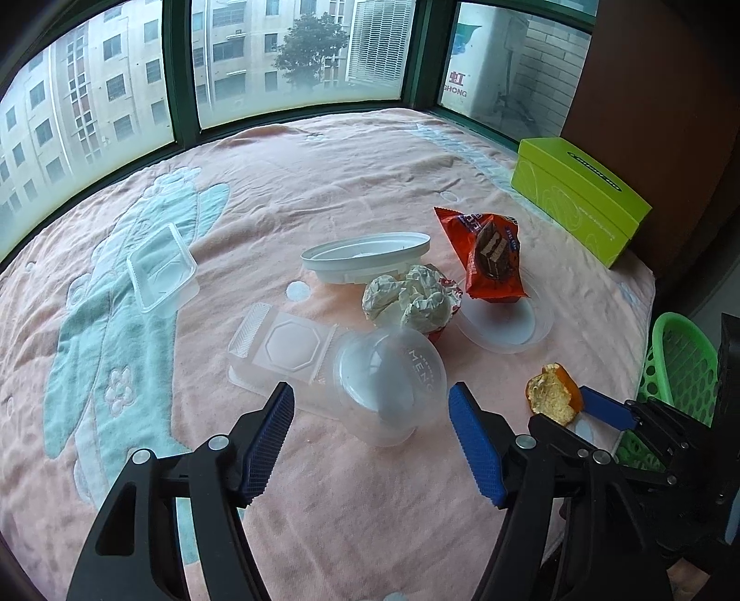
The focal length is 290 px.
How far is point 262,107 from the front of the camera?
478mm

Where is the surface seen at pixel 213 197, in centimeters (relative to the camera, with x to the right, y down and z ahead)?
(-19.5, -14.7, 29.7)

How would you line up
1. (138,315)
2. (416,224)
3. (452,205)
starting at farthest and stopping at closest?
(452,205), (416,224), (138,315)

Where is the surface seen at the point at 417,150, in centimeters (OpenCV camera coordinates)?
(8.2, -27.9, 42.1)

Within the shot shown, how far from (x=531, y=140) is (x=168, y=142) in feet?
2.18

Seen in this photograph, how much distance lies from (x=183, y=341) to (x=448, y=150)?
0.51 meters

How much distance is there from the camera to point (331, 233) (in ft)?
0.86

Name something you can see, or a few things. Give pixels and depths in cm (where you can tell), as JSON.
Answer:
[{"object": "clear plastic cup", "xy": [389, 382]}, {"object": "pink blanket", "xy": [278, 185], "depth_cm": 31.5}]

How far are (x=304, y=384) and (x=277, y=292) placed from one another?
0.09m

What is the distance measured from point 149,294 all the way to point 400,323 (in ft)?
0.72

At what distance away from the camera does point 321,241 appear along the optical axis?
25.5cm

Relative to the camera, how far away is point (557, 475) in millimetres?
62

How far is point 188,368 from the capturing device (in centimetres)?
16.8

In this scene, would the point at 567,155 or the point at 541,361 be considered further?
the point at 567,155

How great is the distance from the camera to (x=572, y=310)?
0.23m

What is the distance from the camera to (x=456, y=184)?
14.00 inches

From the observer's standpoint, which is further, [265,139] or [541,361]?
[265,139]

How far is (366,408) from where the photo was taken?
0.13 metres
